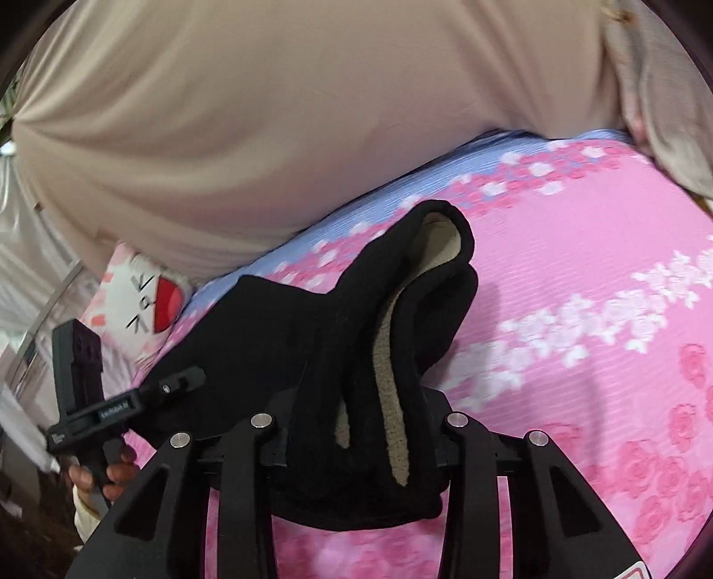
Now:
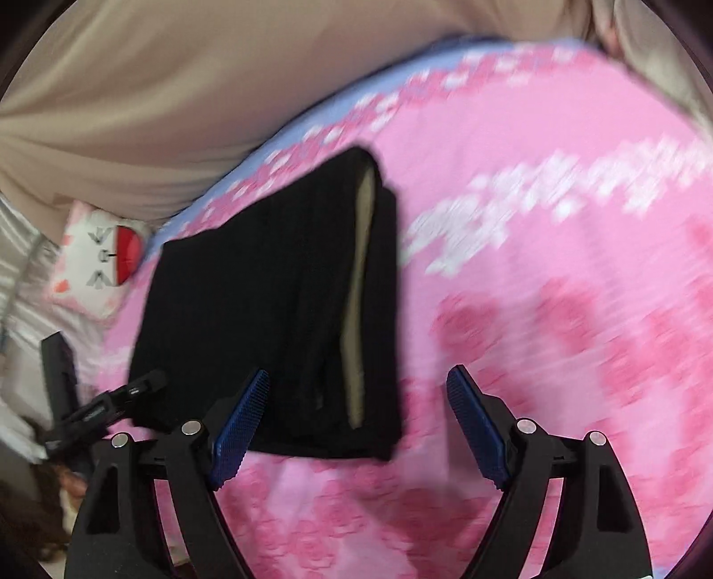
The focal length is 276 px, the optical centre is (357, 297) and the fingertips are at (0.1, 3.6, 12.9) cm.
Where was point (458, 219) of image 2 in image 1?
[488, 360]
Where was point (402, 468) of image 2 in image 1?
[424, 545]
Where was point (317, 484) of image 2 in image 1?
[356, 553]
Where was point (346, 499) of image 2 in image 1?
[378, 564]
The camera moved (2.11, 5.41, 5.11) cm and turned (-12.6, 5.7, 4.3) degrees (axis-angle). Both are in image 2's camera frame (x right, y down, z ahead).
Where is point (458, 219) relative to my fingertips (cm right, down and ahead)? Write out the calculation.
Match in image 1: (488, 360)
Lens distortion: too large to triangulate
Estimated depth ≈ 18.6 cm
Right of the camera ≈ 7.4 cm
Down from the camera ≈ -5.7 cm
From the fingertips = (right, down, depth) - fingertips = (7.4, -5.7, 18.6) - (0.1, 3.6, 12.9) = (7.3, -9.3, 5.7) cm
Would closing now pinch that exact spot? no
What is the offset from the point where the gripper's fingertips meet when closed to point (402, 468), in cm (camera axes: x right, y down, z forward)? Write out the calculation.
Match in image 1: (424, 545)
Lens distortion: too large to triangulate
Estimated depth ≈ 12.5 cm
Right of the camera ≈ 2.4 cm
Down from the camera ≈ 9.1 cm
From the fingertips = (right, down, depth) - fingertips = (2.4, 9.1, 12.5) - (0.1, 3.6, 12.9) = (2.3, 5.5, -0.4) cm
Would closing now pinch that exact spot? no
